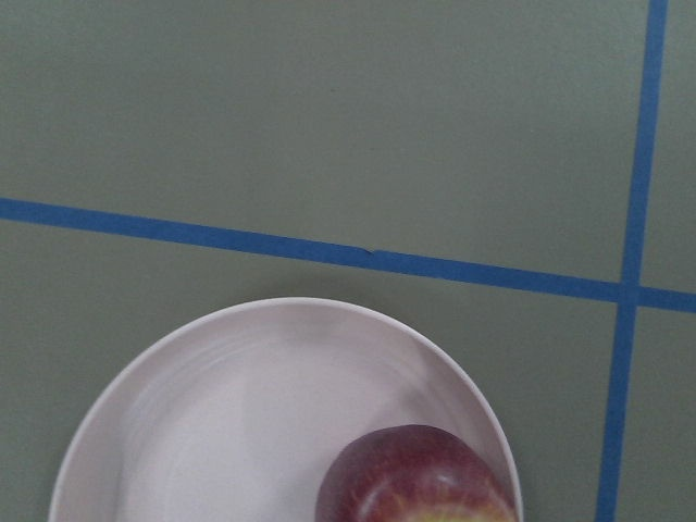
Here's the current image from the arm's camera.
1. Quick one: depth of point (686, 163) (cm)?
26.1
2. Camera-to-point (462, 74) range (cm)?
25.7
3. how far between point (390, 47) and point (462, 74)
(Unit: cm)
3.9
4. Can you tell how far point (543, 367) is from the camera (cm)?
25.1
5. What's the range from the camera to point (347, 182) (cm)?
25.1
